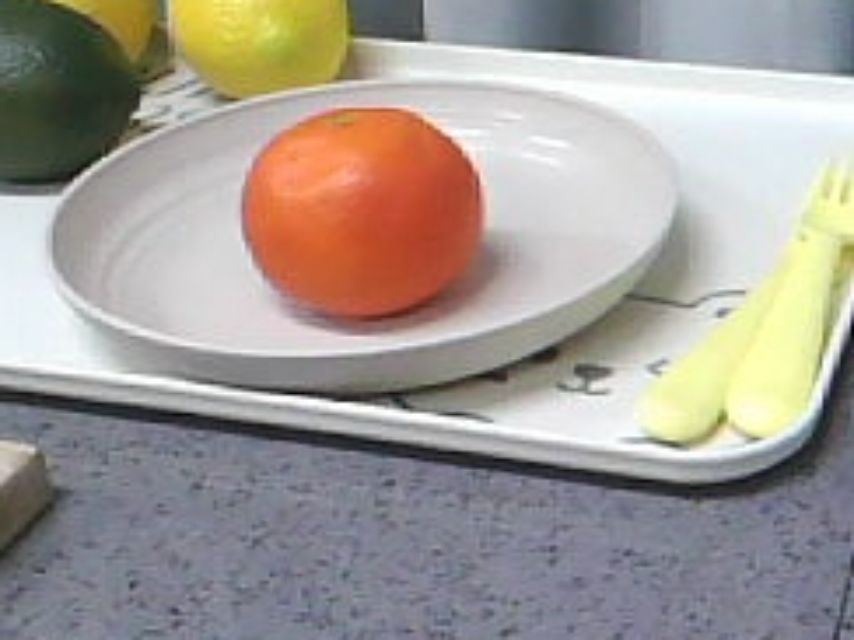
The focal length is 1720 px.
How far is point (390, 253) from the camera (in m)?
0.499
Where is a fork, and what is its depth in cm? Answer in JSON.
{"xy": [768, 389], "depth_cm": 47.5}
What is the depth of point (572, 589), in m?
0.421
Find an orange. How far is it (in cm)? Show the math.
Pixel: (365, 201)
Endpoints: (243, 213), (481, 213)
Span in the image = 481 − 243 = 238 px
Actual span ≈ 7.0 cm
Distance from the camera = focal length × actual span / span in the image = 1720 × 7.0 / 238 = 50.6 cm
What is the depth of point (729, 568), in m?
0.427
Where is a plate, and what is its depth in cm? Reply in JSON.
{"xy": [582, 190], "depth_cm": 60.7}
